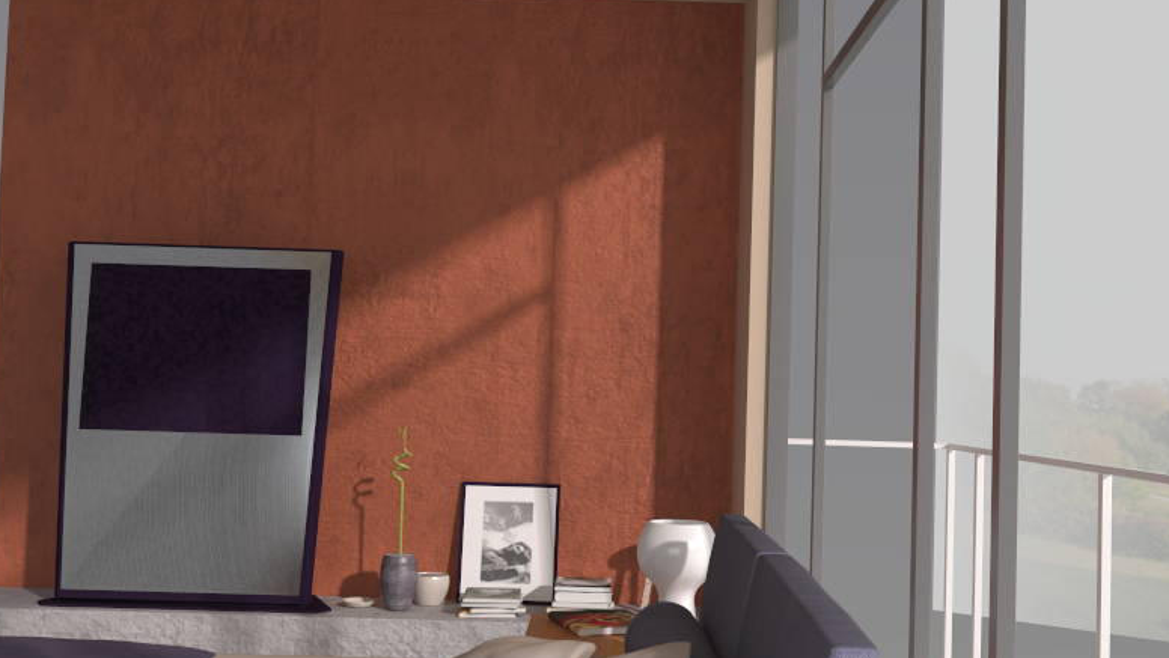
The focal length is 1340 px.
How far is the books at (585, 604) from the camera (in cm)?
587.7
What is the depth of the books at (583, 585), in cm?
588.6
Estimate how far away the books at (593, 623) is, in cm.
394.4
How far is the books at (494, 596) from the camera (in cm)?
589.6
